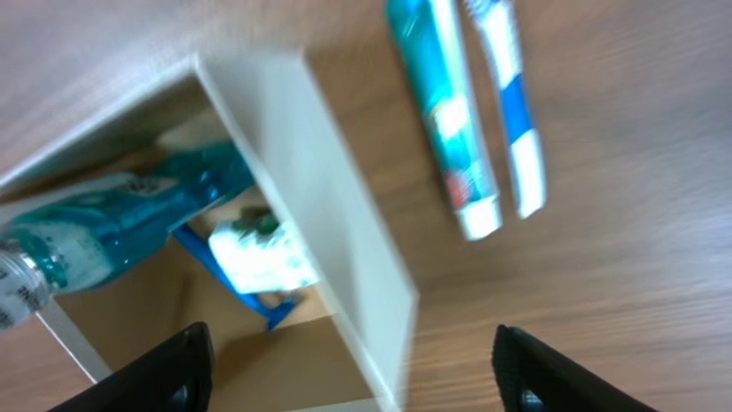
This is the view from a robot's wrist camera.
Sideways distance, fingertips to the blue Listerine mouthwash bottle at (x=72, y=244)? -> Around 0.114 metres left.
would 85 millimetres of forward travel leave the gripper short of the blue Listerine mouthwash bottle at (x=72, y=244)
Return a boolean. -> false
